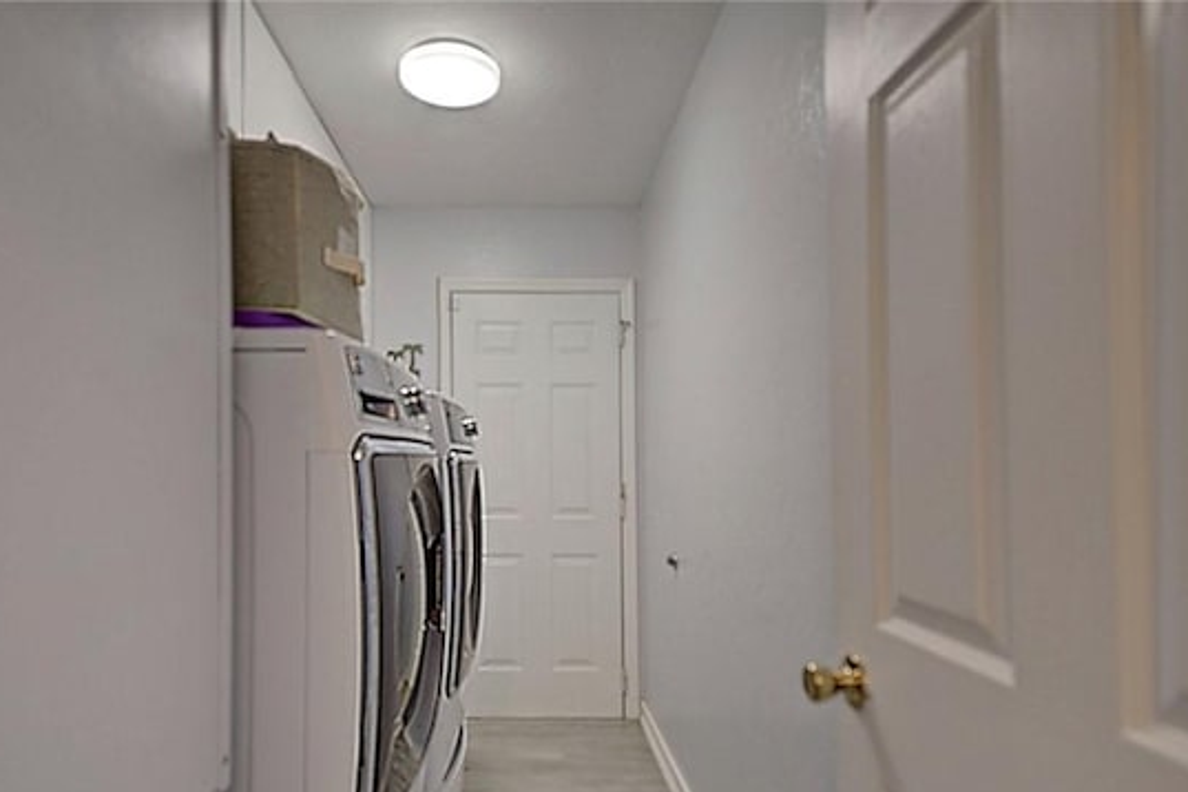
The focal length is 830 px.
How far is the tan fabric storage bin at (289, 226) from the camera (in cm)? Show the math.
Edge pixels: (232, 139), (361, 339)
True span: about 37.3 cm
Apparent span = sqrt((361 - 232)^2 + (339 - 139)^2) = 238 px
Depth = focal length * true span / apparent span = 830 * 37.3 / 238 = 130.1 cm
